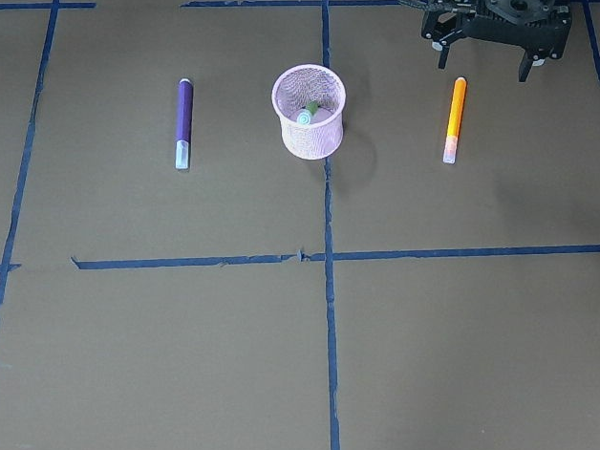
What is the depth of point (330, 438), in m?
0.750
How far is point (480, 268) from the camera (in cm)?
83.9
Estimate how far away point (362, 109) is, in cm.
92.7
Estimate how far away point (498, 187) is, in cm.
88.4
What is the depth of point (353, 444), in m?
0.747
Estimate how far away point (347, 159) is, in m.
0.887
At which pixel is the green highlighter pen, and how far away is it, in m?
(311, 107), 0.894 m
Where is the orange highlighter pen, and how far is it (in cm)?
(459, 96), 93.1 cm
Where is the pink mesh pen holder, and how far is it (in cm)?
(310, 98), 90.1 cm
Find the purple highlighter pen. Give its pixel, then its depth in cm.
(184, 119), 89.6 cm
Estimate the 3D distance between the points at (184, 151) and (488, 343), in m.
0.466
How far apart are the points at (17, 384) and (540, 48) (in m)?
0.698
